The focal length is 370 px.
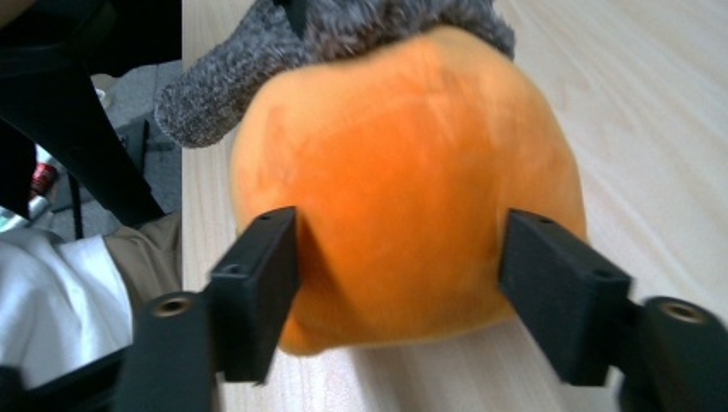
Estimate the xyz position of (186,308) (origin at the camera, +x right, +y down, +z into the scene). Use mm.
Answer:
(-30, 17, 62)

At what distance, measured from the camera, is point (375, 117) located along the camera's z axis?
4.16 inches

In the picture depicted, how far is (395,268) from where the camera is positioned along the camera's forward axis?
0.293ft

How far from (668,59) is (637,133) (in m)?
0.07

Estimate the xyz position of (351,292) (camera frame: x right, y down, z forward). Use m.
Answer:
(-0.003, 0.021, 0.091)

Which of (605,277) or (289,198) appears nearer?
(605,277)

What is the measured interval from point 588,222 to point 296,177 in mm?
149

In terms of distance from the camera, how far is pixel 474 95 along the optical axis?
10.8 cm

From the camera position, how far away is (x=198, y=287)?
0.653ft

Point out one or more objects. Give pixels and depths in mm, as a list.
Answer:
- plush [404,172]: 99 mm
- cloth [258,69]: 139 mm

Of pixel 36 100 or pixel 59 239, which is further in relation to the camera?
pixel 59 239

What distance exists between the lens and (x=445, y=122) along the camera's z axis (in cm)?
10.4

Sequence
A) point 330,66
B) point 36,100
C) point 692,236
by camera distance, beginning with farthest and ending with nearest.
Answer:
point 36,100 > point 692,236 > point 330,66

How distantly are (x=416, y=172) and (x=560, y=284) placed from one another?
0.04 meters

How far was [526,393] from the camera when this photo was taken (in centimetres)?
14.7

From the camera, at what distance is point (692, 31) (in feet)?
0.77

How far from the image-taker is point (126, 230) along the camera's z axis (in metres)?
0.33

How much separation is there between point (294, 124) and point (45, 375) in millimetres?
253
